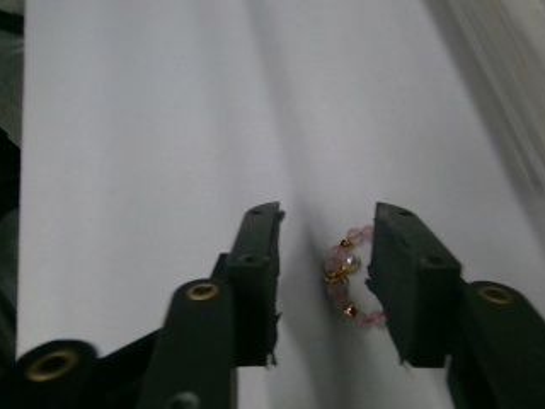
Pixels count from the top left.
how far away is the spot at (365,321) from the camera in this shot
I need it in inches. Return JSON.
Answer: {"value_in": 4.2}
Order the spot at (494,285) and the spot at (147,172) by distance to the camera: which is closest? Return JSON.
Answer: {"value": "spot at (494,285)"}
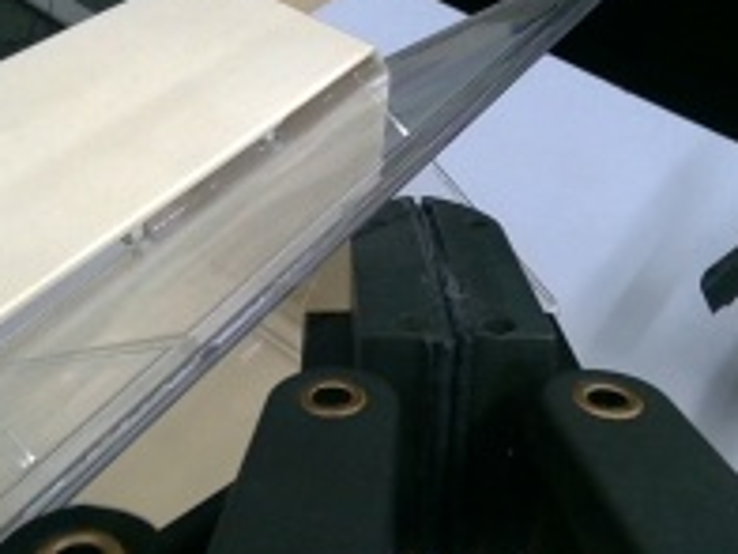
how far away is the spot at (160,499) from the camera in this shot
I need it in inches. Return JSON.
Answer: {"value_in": 10.3}
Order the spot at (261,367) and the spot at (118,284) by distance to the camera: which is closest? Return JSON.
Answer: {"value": "spot at (118,284)"}
